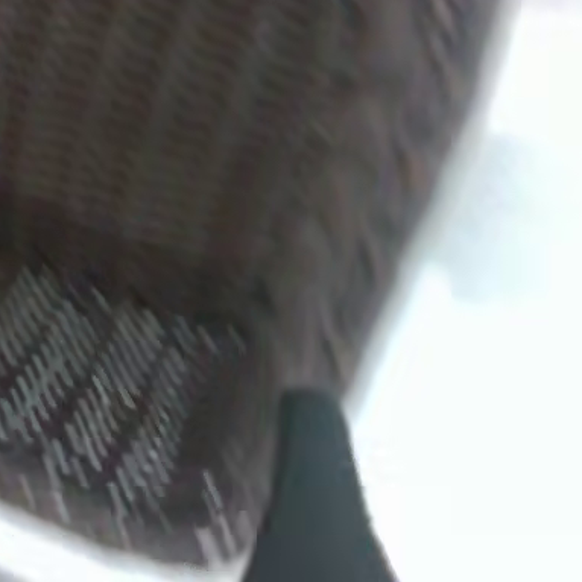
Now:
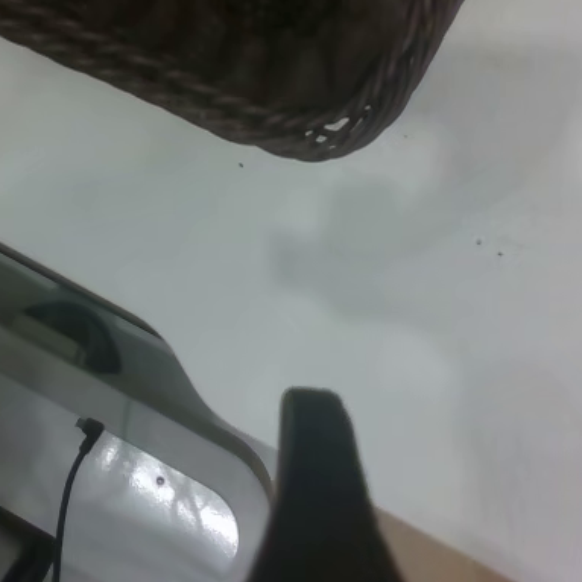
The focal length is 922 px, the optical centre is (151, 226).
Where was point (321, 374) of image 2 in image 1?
out of view
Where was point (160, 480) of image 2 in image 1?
out of view
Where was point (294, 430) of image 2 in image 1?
on the gripper
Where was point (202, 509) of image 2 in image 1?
out of view
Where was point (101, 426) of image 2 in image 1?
out of view
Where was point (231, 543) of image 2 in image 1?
out of view
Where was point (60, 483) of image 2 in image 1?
out of view
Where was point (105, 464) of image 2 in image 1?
out of view
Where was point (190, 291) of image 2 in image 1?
out of view
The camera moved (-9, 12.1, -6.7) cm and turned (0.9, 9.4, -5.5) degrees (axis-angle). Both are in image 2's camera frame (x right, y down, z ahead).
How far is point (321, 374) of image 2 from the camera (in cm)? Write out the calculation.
Match in image 1: out of view, so can't triangulate
Estimated depth ≈ 41.5 cm
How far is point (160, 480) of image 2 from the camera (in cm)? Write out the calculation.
Match in image 1: out of view, so can't triangulate
Estimated depth ≈ 76.7 cm
